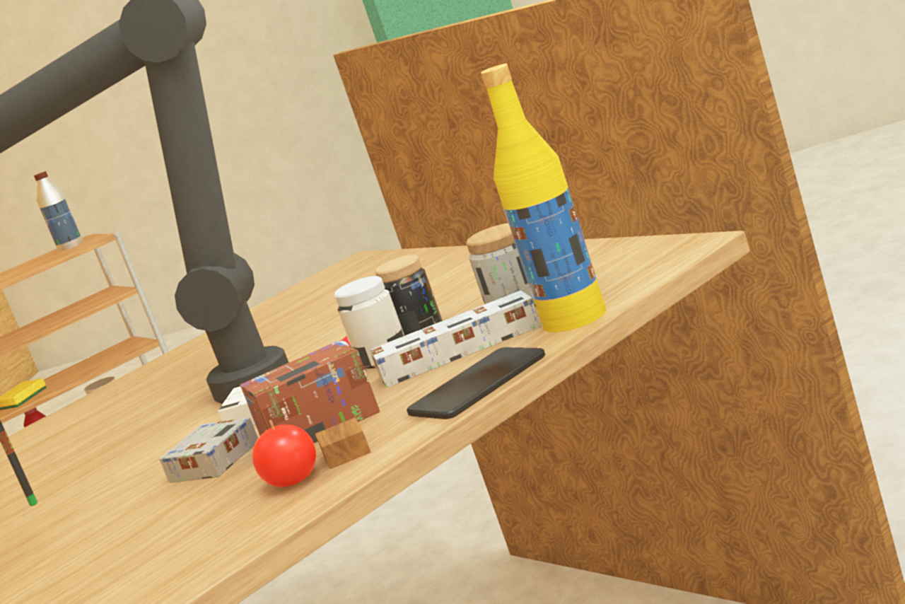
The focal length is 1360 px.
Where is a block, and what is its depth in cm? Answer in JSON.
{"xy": [343, 443], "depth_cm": 136.2}
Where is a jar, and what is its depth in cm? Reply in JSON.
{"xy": [410, 293], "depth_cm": 166.8}
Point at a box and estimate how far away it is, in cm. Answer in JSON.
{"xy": [209, 450], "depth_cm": 144.6}
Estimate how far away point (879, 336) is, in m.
2.920
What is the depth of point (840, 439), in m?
1.831
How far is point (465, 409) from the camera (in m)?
1.398
